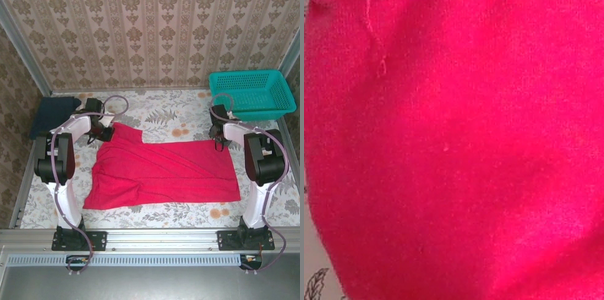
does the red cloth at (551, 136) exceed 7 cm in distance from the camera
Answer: yep
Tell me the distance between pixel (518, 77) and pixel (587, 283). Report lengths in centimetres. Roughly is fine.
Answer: About 5 cm, straight-line.
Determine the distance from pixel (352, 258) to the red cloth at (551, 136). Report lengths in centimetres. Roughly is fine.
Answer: They're about 5 cm apart.
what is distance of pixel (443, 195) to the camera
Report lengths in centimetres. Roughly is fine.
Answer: It's 10 cm away.
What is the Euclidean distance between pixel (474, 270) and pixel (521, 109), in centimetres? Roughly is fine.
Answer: I get 4 cm.
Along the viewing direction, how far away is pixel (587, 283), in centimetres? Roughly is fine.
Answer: I'd estimate 10 cm.
